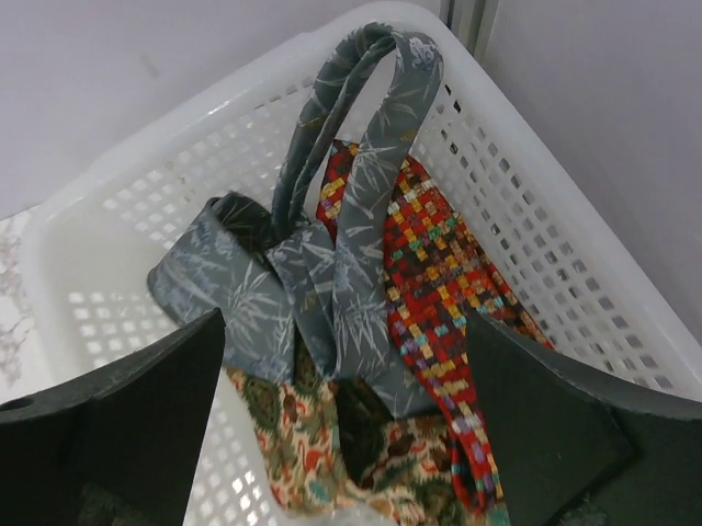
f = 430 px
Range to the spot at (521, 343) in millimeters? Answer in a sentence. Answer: Judging by eye, the spot at (521, 343) is 112 millimeters from the camera.
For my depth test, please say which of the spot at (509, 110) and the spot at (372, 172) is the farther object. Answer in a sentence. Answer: Given the spot at (509, 110) and the spot at (372, 172), the farther one from the lens is the spot at (372, 172).
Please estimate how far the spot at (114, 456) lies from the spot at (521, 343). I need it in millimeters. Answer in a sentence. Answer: Measured in 3D, the distance from the spot at (114, 456) to the spot at (521, 343) is 96 millimeters.
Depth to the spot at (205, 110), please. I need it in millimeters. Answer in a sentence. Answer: The camera is separated from the spot at (205, 110) by 236 millimeters.
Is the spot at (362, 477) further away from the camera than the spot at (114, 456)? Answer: Yes
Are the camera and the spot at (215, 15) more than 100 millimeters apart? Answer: Yes
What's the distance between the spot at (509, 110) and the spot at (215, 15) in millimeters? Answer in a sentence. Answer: From the spot at (509, 110) to the spot at (215, 15) it is 179 millimeters.
